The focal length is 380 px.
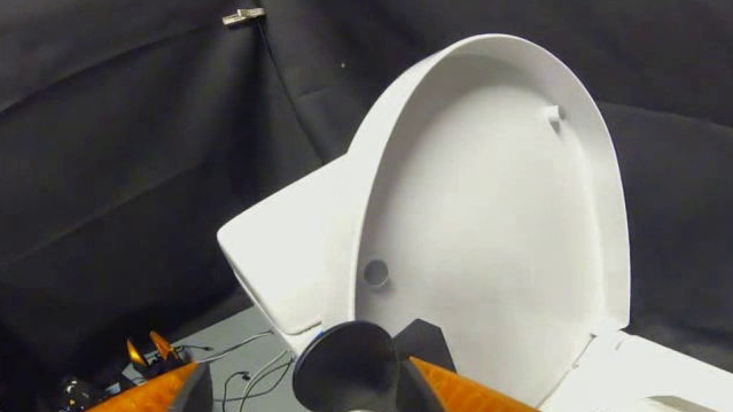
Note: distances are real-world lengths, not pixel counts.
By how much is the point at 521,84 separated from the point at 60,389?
3.590ft

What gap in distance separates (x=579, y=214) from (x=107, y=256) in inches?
38.05

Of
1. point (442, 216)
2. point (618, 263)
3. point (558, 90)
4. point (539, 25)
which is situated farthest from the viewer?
point (539, 25)

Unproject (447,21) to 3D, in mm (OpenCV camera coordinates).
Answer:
(168, -399, 625)

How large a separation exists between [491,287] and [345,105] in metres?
0.802

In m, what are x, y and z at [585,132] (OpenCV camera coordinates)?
(0.214, -0.081, 0.313)

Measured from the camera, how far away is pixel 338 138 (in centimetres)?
100.3

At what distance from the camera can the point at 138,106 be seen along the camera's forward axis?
0.738 m

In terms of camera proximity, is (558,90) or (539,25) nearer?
(558,90)

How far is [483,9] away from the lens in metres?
0.556

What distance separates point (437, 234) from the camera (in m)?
0.234

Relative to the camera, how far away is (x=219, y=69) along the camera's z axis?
850mm

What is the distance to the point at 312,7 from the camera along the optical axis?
0.833 m

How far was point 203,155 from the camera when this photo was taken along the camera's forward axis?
0.876m

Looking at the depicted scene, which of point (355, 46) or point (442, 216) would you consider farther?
point (355, 46)

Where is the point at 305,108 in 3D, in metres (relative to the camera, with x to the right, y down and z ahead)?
(-0.157, -0.303, 0.973)

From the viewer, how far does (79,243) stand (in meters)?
0.711

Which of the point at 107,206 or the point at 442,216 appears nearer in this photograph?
the point at 442,216

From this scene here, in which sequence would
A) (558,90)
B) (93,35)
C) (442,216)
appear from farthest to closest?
(93,35) > (558,90) > (442,216)

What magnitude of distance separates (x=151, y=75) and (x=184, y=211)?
0.407 meters

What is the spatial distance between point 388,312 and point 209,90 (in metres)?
0.856

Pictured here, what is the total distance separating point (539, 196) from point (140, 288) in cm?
95.7

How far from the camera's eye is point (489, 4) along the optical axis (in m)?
0.540
